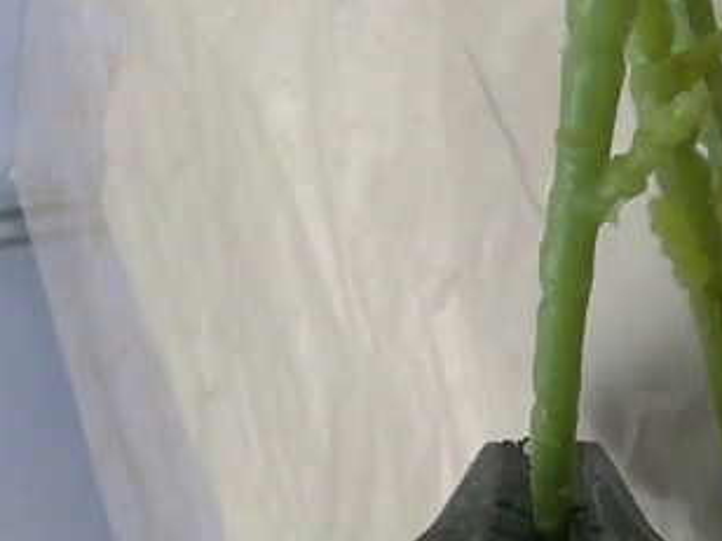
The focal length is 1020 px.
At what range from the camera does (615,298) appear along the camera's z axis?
0.14 m

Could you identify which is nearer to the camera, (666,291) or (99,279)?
(666,291)

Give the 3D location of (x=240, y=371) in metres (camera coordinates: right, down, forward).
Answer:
(-0.035, 0.031, 0.327)

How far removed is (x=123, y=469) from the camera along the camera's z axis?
0.58m

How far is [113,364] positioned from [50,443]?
230mm

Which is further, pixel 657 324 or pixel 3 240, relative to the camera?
pixel 3 240

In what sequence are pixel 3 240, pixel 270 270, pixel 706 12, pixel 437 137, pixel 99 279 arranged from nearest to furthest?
1. pixel 706 12
2. pixel 437 137
3. pixel 270 270
4. pixel 99 279
5. pixel 3 240

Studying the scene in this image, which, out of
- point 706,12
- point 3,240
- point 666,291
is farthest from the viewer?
point 3,240

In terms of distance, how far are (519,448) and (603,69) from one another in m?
0.07

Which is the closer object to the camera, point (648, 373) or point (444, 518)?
point (444, 518)

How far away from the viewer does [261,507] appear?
33.6 cm

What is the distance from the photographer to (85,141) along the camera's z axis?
0.48 metres

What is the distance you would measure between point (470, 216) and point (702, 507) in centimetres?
6.6

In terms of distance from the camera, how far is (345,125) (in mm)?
214

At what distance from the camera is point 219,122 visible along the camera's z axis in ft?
0.95

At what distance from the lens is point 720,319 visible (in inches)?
3.84

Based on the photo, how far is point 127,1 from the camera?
0.37 metres

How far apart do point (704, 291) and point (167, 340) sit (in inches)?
12.84

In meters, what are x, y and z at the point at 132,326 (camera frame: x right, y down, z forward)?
(-0.096, 0.025, 0.473)

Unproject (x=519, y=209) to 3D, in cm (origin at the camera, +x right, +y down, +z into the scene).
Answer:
(2.5, -1.0, 16.1)

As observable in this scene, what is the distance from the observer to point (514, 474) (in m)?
0.12

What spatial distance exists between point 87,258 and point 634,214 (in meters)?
0.43

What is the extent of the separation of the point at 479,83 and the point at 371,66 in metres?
0.04
